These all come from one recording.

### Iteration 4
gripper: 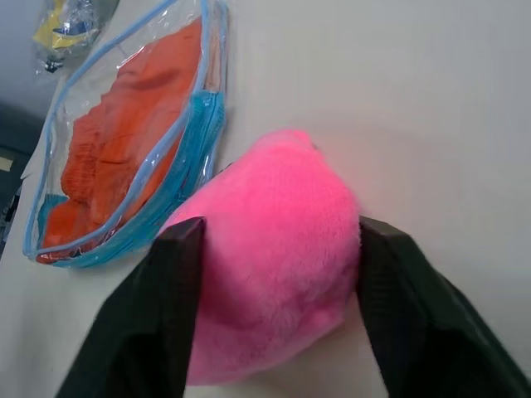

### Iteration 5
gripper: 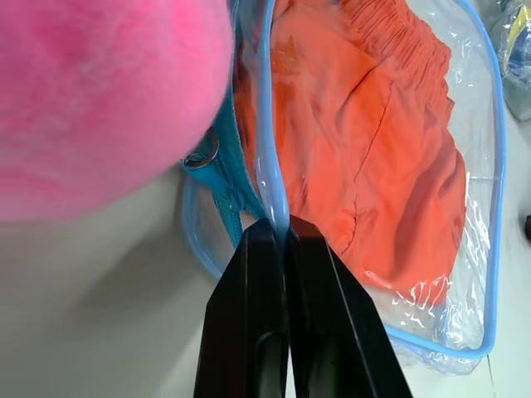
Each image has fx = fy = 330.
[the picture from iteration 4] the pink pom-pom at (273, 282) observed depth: 82 mm
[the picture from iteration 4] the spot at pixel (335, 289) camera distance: 85 mm
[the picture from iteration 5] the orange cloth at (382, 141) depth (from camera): 163 mm
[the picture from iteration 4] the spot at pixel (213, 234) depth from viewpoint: 90 mm
